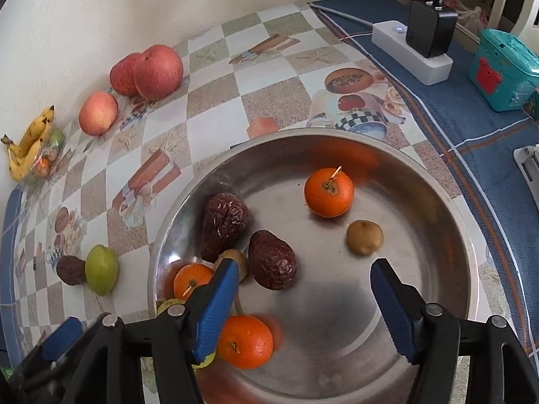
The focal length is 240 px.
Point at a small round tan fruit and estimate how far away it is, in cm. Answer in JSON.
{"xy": [363, 238], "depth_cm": 15.6}
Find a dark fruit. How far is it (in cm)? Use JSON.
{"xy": [270, 255], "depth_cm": 14.6}
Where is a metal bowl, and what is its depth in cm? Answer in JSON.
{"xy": [335, 379], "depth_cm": 13.5}
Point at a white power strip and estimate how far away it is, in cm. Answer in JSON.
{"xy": [387, 35], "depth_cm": 23.6}
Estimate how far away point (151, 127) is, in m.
0.243
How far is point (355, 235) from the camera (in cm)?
15.9
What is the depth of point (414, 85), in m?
0.230
